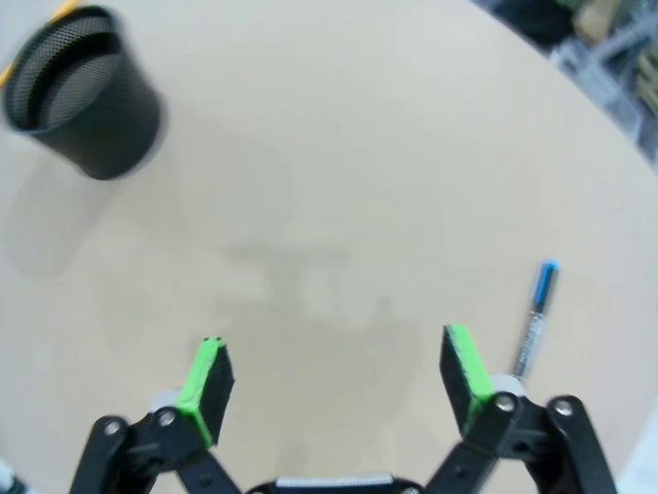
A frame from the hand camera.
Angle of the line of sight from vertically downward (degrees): 10 deg
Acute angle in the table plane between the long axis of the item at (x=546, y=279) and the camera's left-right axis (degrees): 74 deg
